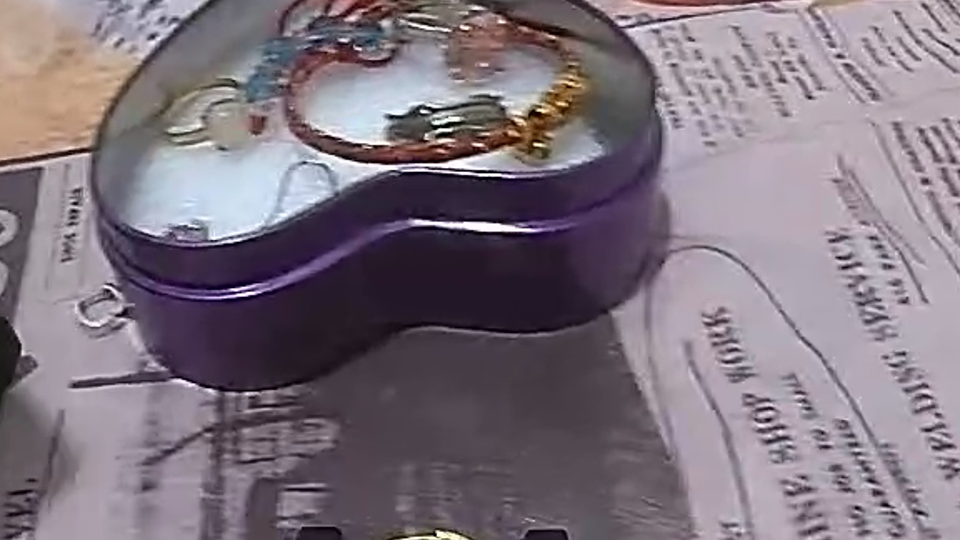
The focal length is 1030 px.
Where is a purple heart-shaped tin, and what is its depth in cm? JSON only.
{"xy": [399, 277], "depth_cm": 17.2}
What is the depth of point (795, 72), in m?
0.220
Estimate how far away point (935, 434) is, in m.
0.155
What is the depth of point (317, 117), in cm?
18.6
